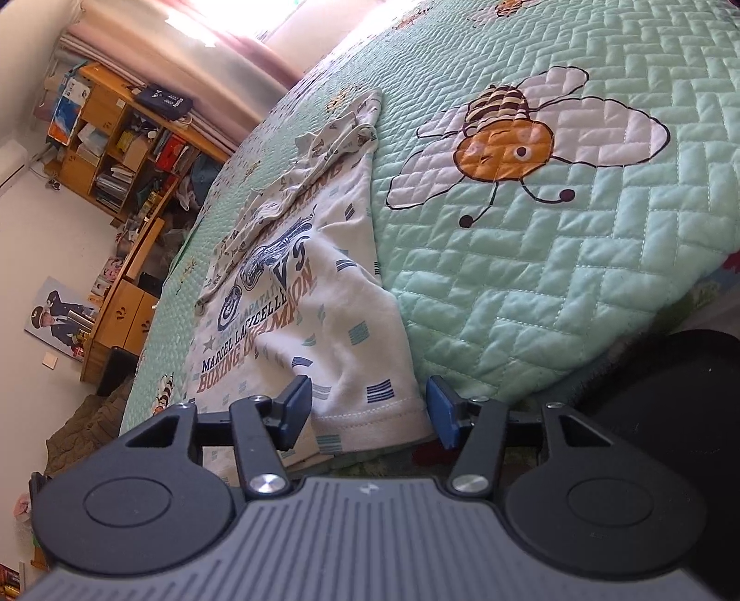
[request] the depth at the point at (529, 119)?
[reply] 180 millimetres
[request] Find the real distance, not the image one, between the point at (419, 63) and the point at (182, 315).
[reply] 637 millimetres
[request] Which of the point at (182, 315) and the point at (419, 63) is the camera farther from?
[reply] the point at (182, 315)
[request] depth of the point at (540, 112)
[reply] 175 millimetres
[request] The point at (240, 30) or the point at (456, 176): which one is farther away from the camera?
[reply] the point at (240, 30)
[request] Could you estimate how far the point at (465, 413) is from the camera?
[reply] 94 millimetres
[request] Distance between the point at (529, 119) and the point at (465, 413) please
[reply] 184 millimetres
